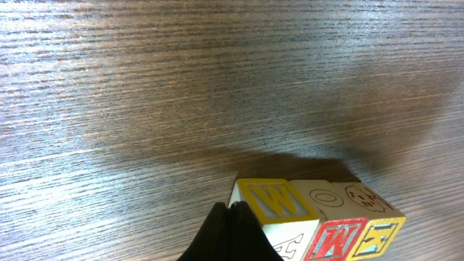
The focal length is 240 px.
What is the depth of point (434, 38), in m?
0.12
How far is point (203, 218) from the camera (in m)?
0.12
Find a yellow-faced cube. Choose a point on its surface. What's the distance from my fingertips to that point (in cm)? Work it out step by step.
Where the fingertips would meet: pixel (230, 214), depth ≈ 9.5 cm
Yellow-faced cube: pixel (287, 217), depth ≈ 9.6 cm
Ahead = object depth - fingertip depth = 9.6 - 9.5 = 0.1 cm
Right of the fingertips ≈ 2.3 cm
Down from the fingertips ≈ 0.2 cm
Straight-line distance = √(ahead² + right² + down²) = √(0.1² + 2.3² + 0.2²) = 2.3 cm
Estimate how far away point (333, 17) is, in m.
0.09
